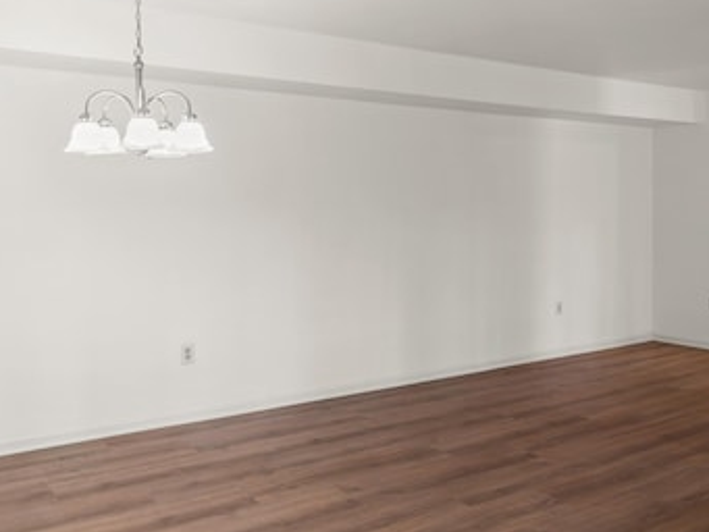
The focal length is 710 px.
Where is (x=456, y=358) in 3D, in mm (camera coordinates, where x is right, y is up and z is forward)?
(844, -801, 6314)

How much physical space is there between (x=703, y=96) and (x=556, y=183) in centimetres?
173

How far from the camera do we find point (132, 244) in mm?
4366

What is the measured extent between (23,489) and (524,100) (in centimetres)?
468

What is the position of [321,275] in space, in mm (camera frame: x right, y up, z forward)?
(-268, -72, 5365)

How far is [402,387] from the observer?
19.1ft

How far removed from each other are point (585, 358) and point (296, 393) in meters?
3.14

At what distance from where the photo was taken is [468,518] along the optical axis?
3.33m

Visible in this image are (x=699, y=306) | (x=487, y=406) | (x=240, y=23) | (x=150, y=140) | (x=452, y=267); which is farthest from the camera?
(x=699, y=306)

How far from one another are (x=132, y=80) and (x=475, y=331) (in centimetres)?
366

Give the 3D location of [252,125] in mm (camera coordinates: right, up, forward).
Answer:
(-718, 971, 4893)

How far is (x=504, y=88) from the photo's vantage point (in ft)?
19.1

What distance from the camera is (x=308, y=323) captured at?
5297mm

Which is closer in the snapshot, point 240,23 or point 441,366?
point 240,23

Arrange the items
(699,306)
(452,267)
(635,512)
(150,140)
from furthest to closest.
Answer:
(699,306) > (452,267) > (635,512) > (150,140)

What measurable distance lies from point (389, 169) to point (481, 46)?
1.12 m

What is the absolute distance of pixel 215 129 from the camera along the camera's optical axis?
4.72 m

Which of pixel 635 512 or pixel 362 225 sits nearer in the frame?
pixel 635 512

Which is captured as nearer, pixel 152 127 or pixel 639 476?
pixel 152 127

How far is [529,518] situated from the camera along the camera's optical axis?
3.36m

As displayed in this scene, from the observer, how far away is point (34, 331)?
13.1 ft

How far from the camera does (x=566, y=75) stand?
6335 mm

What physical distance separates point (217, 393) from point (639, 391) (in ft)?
10.6
